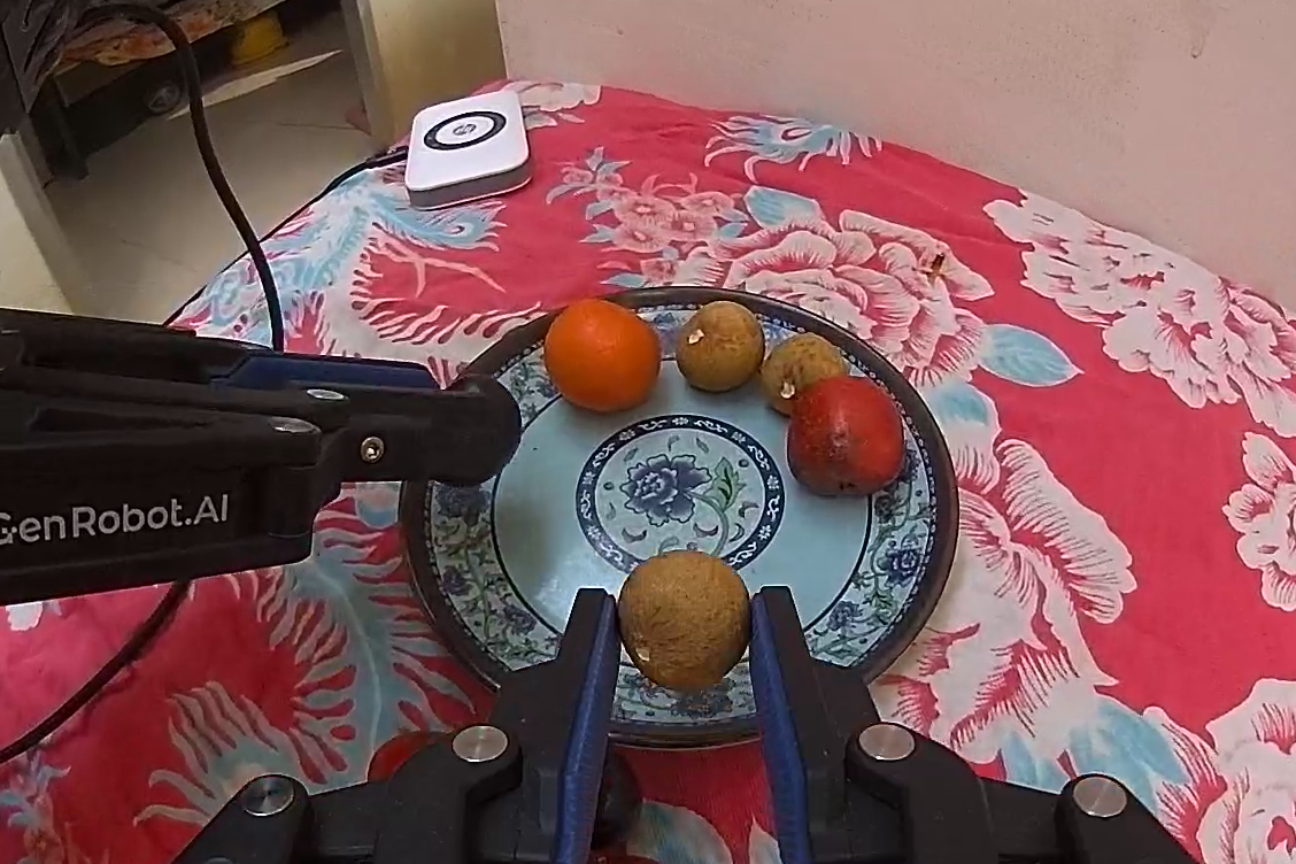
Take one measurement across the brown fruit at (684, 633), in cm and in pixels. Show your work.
Physical span: about 2.6 cm
Edges: (684, 550), (684, 695)
Apparent span = 695 - 550 = 145 px
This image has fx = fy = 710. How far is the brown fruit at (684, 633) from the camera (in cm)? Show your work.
Distance from the camera = focal length * physical span / apparent span = 710 * 2.6 / 145 = 12.7 cm
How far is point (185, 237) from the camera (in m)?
1.302
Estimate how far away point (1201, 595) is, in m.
0.169
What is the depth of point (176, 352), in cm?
12.8
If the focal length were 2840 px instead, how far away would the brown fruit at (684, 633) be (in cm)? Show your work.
Distance from the camera = focal length * physical span / apparent span = 2840 * 2.6 / 145 = 50.9 cm
